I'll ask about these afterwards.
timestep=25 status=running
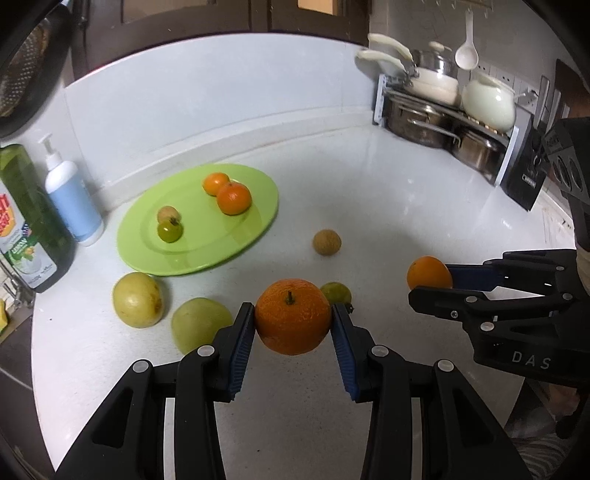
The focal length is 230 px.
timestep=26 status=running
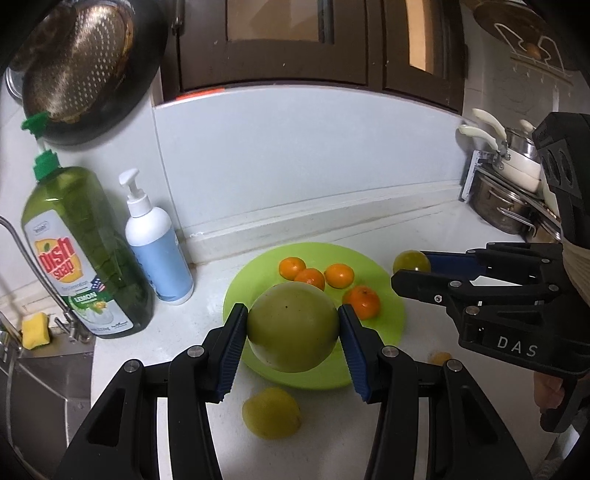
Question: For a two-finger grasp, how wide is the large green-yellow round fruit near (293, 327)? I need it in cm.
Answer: 4.4 centimeters or so.

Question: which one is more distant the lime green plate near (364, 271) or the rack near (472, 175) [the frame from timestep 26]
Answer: The rack is further.

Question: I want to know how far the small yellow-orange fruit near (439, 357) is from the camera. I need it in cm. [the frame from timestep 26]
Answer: Around 19.0 centimeters.

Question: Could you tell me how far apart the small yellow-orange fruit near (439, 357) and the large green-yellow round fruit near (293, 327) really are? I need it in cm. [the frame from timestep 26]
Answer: Just about 20.5 centimeters.

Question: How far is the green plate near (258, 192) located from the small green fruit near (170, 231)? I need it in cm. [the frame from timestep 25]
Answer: They're about 12.2 centimeters apart.

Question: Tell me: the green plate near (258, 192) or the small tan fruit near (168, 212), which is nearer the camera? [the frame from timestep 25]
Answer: The small tan fruit is closer.

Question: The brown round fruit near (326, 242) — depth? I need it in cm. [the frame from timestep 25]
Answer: I'd say 21.6 centimeters.

